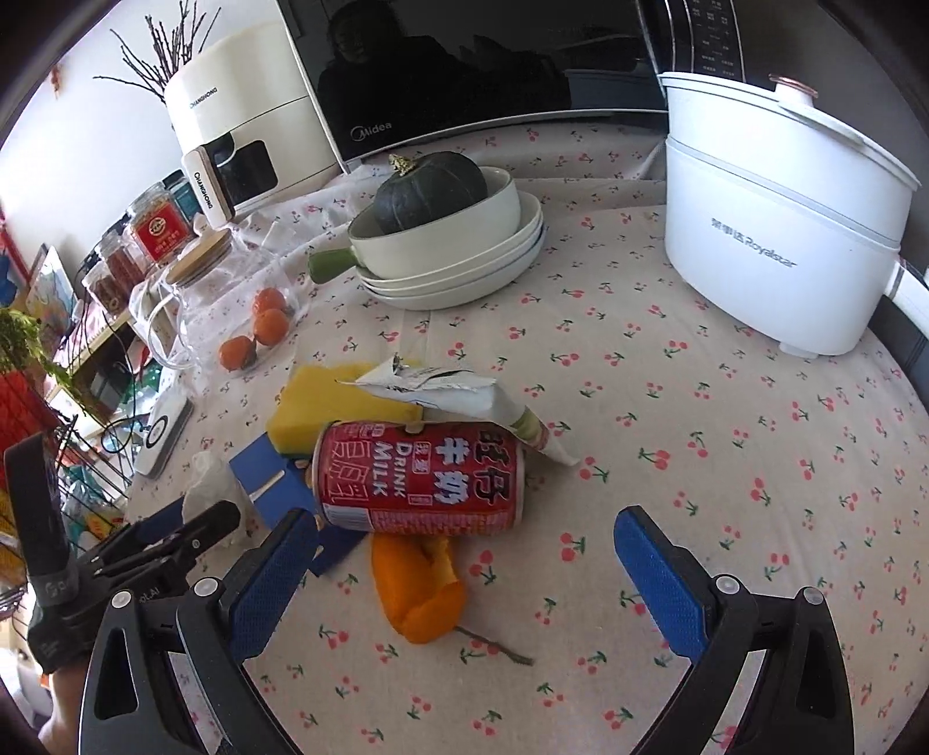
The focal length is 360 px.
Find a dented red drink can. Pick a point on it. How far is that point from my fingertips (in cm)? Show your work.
Where the fingertips would meet: pixel (469, 507), depth ≈ 12.9 cm
Dented red drink can: pixel (417, 478), depth ≈ 13.5 cm
Ahead = object depth − fingertip depth = 13.5 − 12.9 = 0.6 cm
Right of the fingertips ≈ -2.0 cm
Down from the fingertips ≈ -1.0 cm
Distance = √(ahead² + right² + down²) = √(0.6² + (-2.0)² + (-1.0)²) = 2.3 cm
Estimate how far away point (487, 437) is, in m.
0.144
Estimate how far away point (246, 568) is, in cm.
7.0
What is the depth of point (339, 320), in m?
0.306
